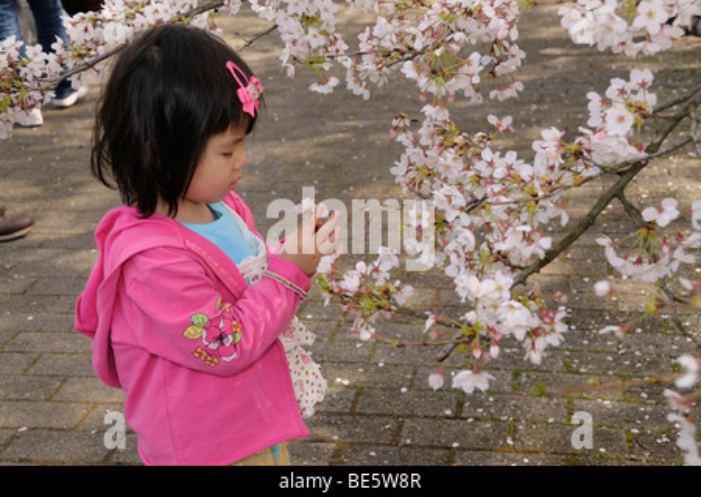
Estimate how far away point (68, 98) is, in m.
7.881
